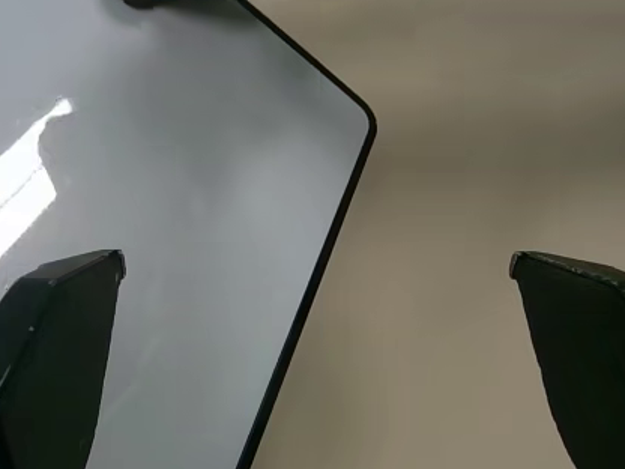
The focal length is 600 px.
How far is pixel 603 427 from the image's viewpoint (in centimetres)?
8.1

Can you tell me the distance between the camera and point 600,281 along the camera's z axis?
0.269 ft

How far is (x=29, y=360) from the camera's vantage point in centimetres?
6.3

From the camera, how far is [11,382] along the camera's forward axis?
0.06 metres

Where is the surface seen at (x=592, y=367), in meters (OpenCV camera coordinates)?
(0.038, 0.018, 0.083)

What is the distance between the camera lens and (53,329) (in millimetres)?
69

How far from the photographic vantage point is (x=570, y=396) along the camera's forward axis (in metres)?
0.09

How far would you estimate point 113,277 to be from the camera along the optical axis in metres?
0.10

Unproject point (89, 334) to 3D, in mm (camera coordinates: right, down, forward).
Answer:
(-32, 14, 83)

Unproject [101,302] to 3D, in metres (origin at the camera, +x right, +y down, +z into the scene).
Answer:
(-0.033, 0.011, 0.091)

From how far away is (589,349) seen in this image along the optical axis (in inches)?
3.29

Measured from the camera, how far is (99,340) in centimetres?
8.9
